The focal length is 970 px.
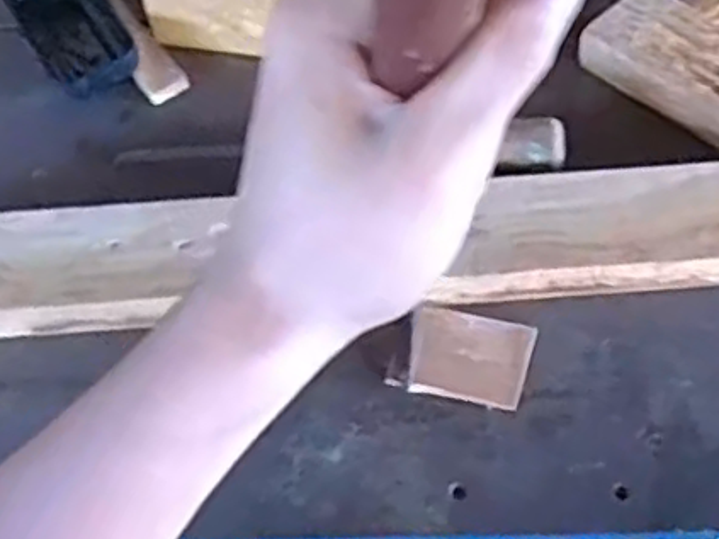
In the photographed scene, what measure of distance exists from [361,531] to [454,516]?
4.0 cm

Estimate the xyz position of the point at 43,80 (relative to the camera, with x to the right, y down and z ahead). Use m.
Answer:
(-0.180, -0.108, 0.562)

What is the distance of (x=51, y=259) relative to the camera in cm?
48.1

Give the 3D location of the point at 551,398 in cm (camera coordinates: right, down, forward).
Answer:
(8.7, 5.8, 43.6)

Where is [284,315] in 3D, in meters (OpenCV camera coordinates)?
(-0.019, 0.012, 0.256)

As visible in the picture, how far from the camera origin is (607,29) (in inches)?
20.80

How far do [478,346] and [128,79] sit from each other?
0.861 ft

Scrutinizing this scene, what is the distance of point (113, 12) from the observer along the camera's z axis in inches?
22.21

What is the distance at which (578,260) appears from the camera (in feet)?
1.473

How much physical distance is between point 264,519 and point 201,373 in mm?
183

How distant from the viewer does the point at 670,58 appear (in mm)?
514

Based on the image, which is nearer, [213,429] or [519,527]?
[213,429]

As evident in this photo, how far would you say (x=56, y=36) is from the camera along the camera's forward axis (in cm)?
58.5

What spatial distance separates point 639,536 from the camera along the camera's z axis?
0.400 m

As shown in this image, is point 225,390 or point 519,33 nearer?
point 519,33

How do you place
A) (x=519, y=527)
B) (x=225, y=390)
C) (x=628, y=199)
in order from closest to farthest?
(x=225, y=390), (x=519, y=527), (x=628, y=199)

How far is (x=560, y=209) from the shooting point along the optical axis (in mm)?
463

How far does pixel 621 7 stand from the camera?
0.538m

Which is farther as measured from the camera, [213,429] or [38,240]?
[38,240]

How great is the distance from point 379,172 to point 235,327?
0.204 ft

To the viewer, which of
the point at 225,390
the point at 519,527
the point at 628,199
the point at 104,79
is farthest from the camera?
the point at 104,79

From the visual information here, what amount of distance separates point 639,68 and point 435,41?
33.6cm

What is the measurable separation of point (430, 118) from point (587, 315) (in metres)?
0.259
